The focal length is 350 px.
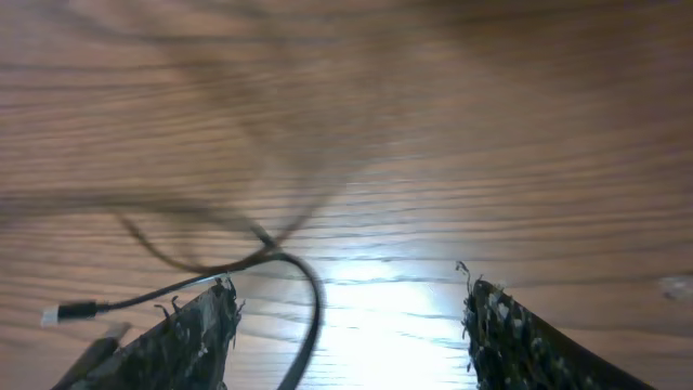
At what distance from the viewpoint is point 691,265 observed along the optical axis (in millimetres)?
191

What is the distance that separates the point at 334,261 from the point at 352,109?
0.317 ft

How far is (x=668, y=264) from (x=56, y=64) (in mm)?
398

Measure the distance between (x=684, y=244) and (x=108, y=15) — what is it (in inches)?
14.39

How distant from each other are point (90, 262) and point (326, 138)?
20.9 centimetres

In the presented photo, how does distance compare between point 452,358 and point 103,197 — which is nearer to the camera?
point 452,358

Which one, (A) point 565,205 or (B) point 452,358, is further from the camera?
(B) point 452,358

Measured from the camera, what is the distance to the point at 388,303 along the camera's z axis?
22.8 centimetres

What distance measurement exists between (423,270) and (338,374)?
9.9 centimetres

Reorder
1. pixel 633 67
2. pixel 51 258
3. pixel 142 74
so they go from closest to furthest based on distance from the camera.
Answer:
1. pixel 633 67
2. pixel 142 74
3. pixel 51 258

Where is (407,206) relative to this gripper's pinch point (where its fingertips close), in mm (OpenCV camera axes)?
(39, -27, 118)

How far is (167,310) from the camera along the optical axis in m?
0.261

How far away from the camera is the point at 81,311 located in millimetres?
277

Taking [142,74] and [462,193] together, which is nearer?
[462,193]

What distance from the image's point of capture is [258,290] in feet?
0.799

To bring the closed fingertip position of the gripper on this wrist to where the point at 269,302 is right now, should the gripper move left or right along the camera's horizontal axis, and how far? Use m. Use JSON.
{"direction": "left", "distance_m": 0.051}

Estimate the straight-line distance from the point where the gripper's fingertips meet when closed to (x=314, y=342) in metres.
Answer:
0.166

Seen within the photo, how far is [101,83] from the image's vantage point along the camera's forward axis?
23.4 centimetres

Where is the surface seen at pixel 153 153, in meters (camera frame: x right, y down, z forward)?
(-0.129, -0.027, 0.237)

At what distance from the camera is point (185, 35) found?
0.710ft

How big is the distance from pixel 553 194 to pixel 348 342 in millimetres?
159

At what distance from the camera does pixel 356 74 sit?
0.203 metres

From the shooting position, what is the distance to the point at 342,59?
0.202 meters

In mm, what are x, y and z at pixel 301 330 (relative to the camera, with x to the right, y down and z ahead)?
(-29, 96, 244)

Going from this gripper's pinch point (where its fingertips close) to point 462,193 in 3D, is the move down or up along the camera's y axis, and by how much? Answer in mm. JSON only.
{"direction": "up", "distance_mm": 35}

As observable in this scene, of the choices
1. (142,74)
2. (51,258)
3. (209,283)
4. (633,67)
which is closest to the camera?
(633,67)

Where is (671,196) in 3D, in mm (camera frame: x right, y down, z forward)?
(175, 2, 186)
